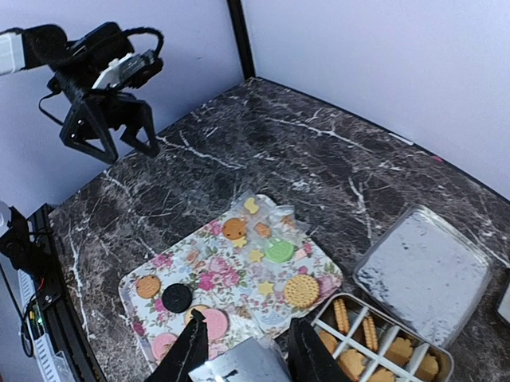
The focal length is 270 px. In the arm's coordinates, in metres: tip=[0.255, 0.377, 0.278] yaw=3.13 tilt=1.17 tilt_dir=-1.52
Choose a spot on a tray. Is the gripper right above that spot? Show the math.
Tray: at (388, 329)
Spot straight below the gripper: (281, 370)
Error right in the image: about 0.133 m
Error up in the image: about 0.028 m
Image right, in the arm's axes = (cos(yaw), sin(yaw)) = (cos(3.13), sin(3.13)) = (-1.000, 0.012)
Image up, in the arm's axes = (-sin(yaw), cos(yaw)) = (-0.012, -1.000)
Move = error right * image right + error up * image up = 0.133 * (-1.000, 0.012) + 0.028 * (-0.012, -1.000) = (-0.133, -0.026) m
Target = tip + move = (0.255, 0.377) + (-0.133, -0.026) = (0.122, 0.351) m
Length of the move = sqrt((-0.133)^2 + (-0.026)^2) = 0.136 m
Lined up (within 0.02 m)? 0.136 >= 0.02, so no
